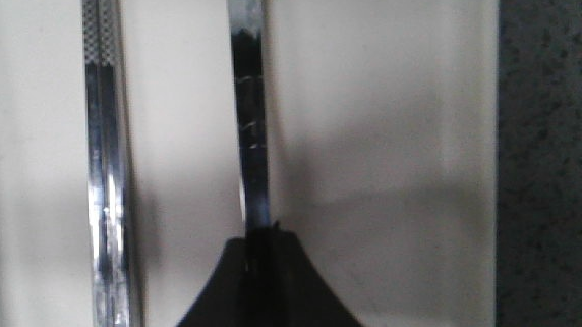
Operator: What direction, left or right, puts the gripper in line with the slim utensil handle @ (117, 317)? Tell me briefly.
Robot: With respect to the fingers, the slim utensil handle @ (117, 317) is located on the left.
